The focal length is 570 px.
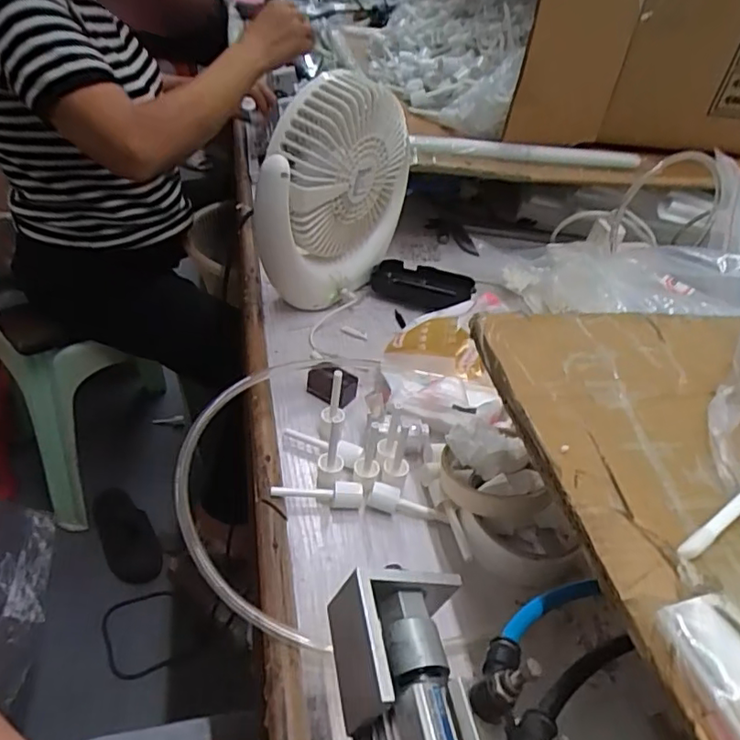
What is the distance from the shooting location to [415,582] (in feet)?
0.938

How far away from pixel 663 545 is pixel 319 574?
8.27 inches

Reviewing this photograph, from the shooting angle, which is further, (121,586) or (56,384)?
(121,586)

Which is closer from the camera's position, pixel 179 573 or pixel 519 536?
pixel 519 536

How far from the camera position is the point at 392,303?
2.079 feet

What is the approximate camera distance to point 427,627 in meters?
0.271

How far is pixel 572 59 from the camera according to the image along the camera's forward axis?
66.0cm

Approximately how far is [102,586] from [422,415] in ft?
2.969

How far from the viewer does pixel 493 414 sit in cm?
47.1

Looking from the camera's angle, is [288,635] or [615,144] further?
[615,144]

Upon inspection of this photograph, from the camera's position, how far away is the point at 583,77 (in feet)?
2.243

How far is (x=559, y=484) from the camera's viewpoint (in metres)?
0.269

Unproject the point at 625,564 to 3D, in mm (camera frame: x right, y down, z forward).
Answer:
(104, 80, 235)

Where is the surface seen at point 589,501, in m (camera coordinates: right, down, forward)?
(0.099, 0.059, 0.259)

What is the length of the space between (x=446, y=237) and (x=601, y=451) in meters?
0.500

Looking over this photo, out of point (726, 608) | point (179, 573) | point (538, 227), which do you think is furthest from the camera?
point (179, 573)

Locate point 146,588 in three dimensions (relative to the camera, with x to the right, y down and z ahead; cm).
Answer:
(-42.0, 41.1, 107.9)

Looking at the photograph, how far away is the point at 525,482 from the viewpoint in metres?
0.417

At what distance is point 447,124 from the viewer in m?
0.716

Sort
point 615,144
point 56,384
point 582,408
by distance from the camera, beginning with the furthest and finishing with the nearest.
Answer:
point 56,384 → point 615,144 → point 582,408

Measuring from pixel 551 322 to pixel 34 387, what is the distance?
0.935 meters

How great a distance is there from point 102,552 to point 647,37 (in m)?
1.225

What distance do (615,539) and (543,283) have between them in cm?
40.5
